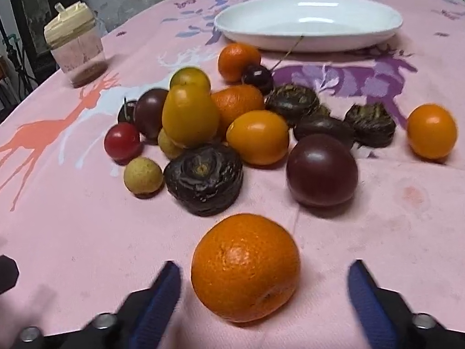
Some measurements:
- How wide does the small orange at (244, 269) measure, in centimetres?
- Around 4.3 cm.
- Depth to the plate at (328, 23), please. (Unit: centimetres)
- Around 35.5 cm.
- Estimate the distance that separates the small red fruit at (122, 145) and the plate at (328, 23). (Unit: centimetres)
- Around 33.6 cm.
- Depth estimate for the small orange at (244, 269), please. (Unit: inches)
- Around 3.7 in.
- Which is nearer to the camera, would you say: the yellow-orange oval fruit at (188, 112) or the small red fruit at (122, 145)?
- The yellow-orange oval fruit.
